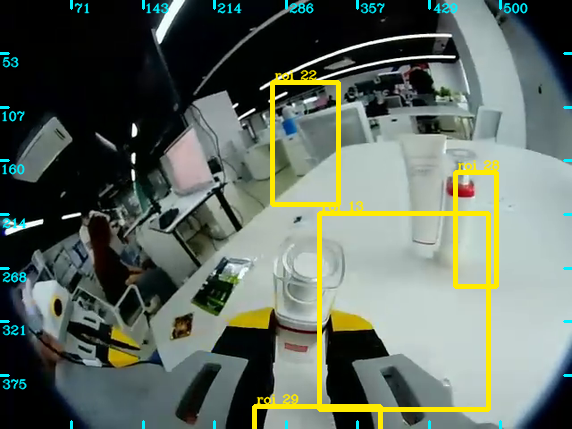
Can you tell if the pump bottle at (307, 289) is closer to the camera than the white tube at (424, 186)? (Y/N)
Y
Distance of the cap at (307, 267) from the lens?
approximately 7.8 cm
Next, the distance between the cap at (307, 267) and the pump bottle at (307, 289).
approximately 0.9 cm
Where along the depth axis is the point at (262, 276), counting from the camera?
approximately 35.3 cm
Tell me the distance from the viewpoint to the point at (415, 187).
approximately 19.7 cm
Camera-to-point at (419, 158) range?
approximately 17.6 cm
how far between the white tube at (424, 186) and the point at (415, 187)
approximately 1.2 cm
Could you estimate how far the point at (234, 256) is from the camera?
approximately 44.7 cm
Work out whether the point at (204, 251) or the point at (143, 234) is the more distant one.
the point at (204, 251)
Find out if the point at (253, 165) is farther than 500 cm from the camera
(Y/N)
N
